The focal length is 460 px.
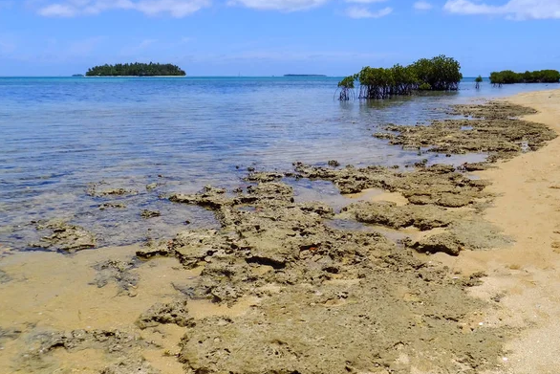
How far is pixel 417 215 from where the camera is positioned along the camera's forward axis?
8256mm

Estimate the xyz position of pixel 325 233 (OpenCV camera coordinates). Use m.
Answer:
(0.74, 0.77, 7.49)

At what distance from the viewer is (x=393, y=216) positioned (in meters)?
8.20

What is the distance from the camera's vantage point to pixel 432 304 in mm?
5144

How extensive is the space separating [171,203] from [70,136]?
11551 millimetres

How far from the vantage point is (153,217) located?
864cm

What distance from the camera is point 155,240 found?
7457 millimetres

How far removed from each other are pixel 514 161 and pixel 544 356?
32.5ft

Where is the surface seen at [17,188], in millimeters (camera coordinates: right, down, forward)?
(-6046, 44, 10493)

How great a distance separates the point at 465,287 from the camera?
18.5 ft

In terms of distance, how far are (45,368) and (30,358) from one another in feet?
0.96

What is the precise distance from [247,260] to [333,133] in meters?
15.3

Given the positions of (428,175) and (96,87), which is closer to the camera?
(428,175)

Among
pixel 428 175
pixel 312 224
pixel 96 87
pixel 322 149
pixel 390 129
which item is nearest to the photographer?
pixel 312 224

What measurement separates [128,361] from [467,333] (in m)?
3.28

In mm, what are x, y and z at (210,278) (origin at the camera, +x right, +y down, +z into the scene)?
(-919, 1216, 6049)

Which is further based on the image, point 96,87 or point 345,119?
point 96,87

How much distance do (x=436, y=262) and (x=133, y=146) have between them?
1284 cm

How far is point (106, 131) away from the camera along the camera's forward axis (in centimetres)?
2047

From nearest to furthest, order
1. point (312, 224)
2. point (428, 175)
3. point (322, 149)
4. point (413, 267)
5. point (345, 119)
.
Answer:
point (413, 267) → point (312, 224) → point (428, 175) → point (322, 149) → point (345, 119)

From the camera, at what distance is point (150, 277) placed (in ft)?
20.3

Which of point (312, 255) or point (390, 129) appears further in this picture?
point (390, 129)

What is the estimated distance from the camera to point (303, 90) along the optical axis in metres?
75.7
